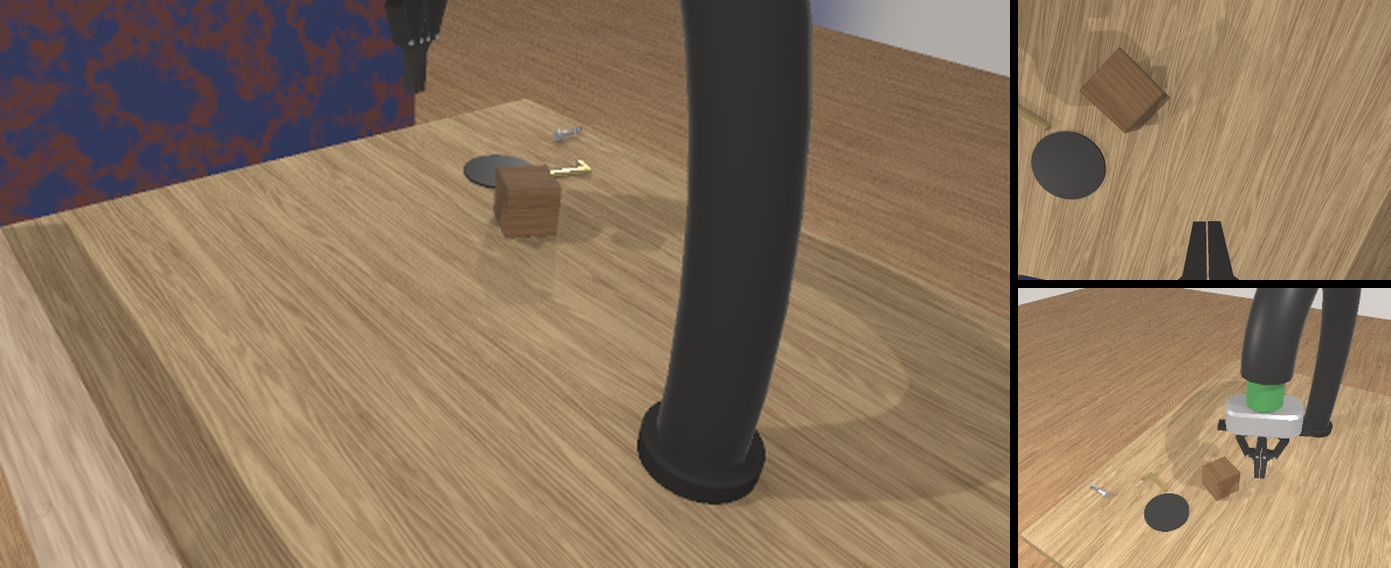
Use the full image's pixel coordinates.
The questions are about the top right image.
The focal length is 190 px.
Tell me the horizontal and vertical moves to align the end effector with the hex key near [1025, 113]. Give it in m.
left 0.221 m, up 0.071 m
What is the fingertip distance to the coaster near [1068, 164], in m?
about 0.227 m
With 0.057 m more along my pointing direction, would I still be short of the hex key near [1025, 113]?
yes
The block near [1125, 92] right of the gripper?
no
Does the TCP fall short of the block near [1125, 92] after 0.06 m along its heading?
yes
